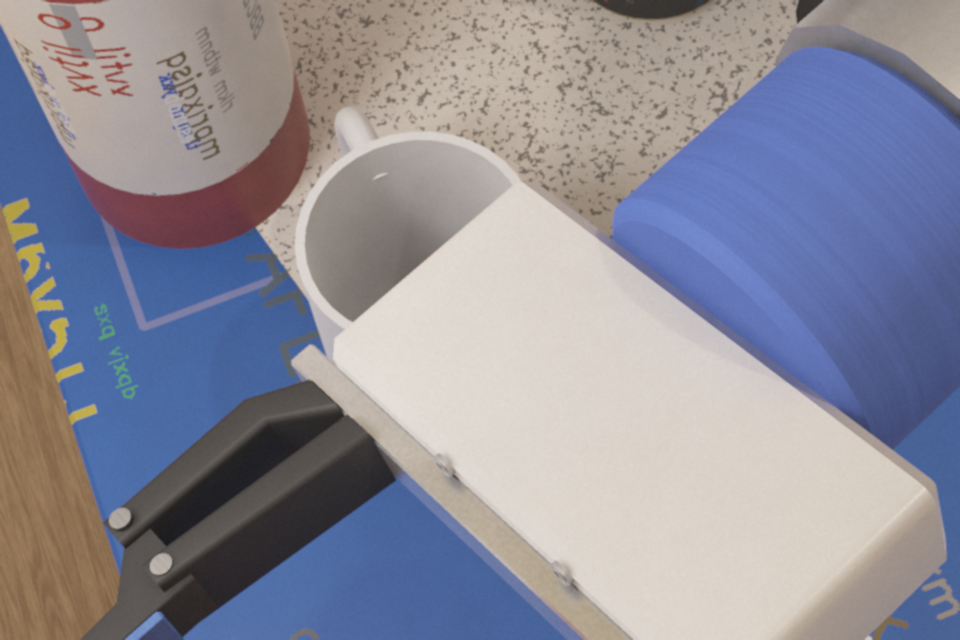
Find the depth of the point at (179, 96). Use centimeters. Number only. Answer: 64.9
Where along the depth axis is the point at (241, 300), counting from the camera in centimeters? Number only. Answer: 72.5
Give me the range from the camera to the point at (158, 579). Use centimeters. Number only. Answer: 37.9
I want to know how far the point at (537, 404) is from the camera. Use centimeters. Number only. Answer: 37.3
